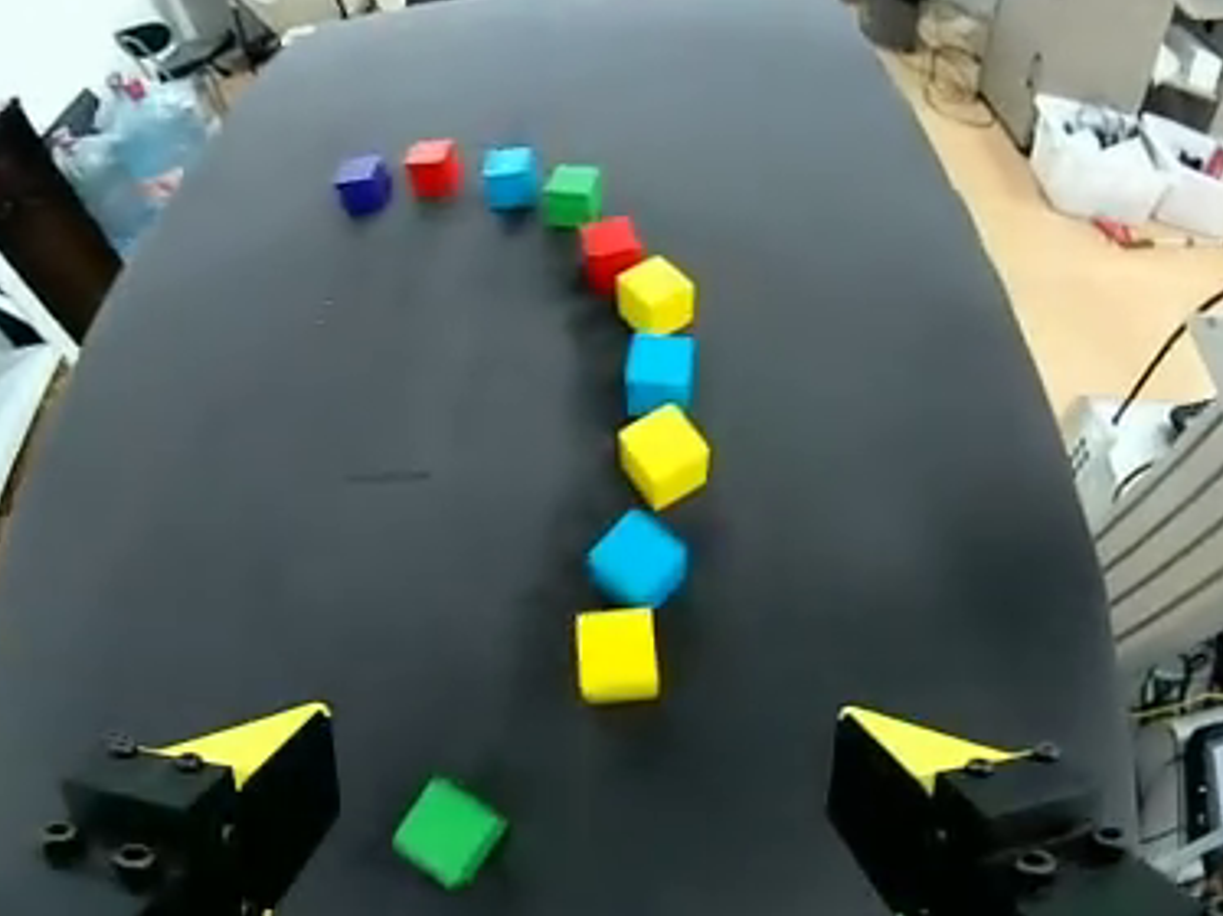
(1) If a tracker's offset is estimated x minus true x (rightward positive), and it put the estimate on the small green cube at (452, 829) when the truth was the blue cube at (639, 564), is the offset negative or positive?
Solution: negative
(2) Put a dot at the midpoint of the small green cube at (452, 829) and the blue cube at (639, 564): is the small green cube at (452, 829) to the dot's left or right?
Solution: left
